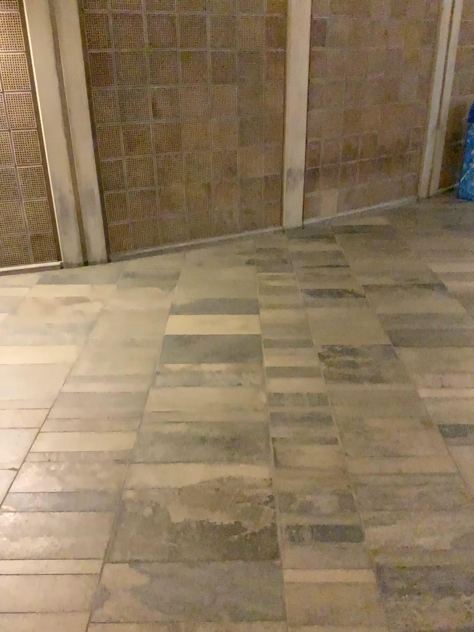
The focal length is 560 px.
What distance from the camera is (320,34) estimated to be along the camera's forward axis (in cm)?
487

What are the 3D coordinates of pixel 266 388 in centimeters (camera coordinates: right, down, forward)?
(15, 37, 291)

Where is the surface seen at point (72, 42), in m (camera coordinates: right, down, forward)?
(-1.14, -1.91, 3.89)

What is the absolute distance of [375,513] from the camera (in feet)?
6.93

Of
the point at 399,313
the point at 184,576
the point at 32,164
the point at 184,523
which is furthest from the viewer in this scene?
the point at 32,164

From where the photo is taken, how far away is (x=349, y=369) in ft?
10.0

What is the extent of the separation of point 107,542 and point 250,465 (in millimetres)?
655

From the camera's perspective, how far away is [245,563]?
1.91 meters

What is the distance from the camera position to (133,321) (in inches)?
143

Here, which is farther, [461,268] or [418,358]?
[461,268]

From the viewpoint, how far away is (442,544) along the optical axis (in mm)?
1972

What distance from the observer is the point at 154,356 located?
323 centimetres

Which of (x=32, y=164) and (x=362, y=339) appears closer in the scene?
(x=362, y=339)

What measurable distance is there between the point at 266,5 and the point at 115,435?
3677mm

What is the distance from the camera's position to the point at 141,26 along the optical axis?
408 centimetres

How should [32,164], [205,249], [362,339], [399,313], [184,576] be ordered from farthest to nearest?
1. [205,249]
2. [32,164]
3. [399,313]
4. [362,339]
5. [184,576]

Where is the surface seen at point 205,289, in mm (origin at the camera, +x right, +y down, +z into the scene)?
(-228, -192, 4097)

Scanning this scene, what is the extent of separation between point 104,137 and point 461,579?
371 cm

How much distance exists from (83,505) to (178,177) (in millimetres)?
3144

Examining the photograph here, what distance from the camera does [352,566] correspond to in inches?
74.9

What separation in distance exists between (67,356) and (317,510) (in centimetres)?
176

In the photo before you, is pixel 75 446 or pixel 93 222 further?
pixel 93 222

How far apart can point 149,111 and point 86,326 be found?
1.85 metres
